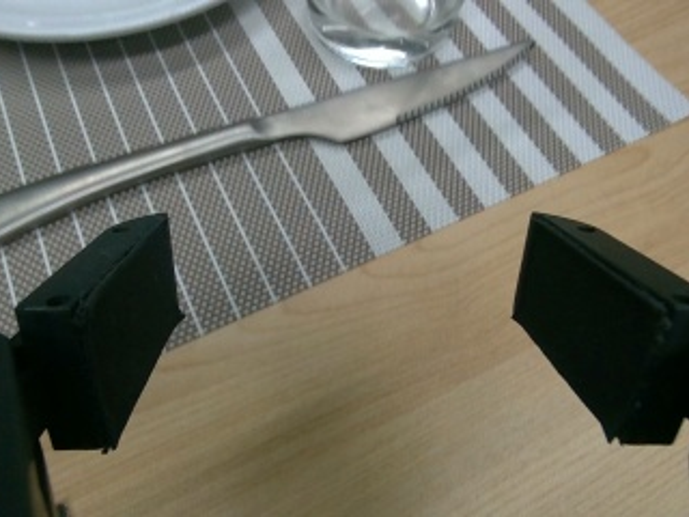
distance camera the point at (16, 214)
Round it. Tell me briefly.
Answer: Around 0.15 meters.
So is the steel knife @ (231, 147) further from the camera than 0.072 meters, would you say? Return a boolean.
Answer: true
Which object, the point at (578, 78) or the point at (384, 210), has more distance to the camera? Answer in a sentence.
Answer: The point at (578, 78) is the more distant one.
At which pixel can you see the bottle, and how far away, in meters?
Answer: I don't see a bottle.
